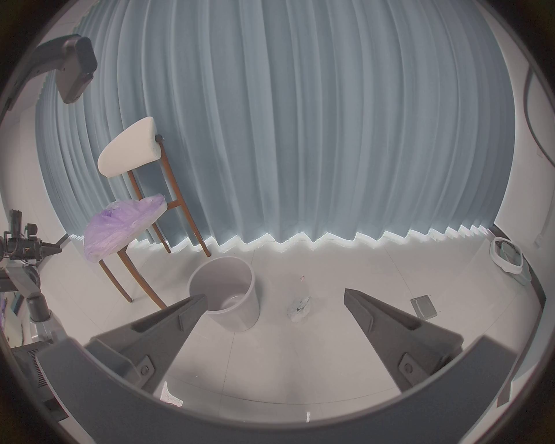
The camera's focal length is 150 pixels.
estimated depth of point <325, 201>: 77.1 cm
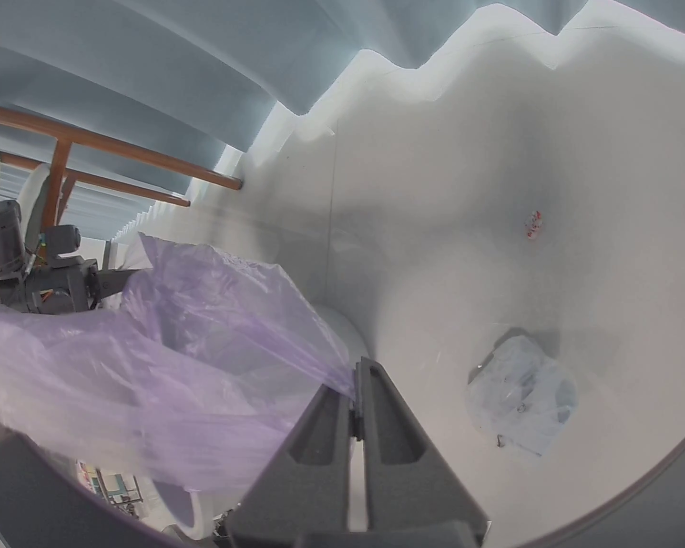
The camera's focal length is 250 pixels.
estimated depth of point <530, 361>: 18.3 cm
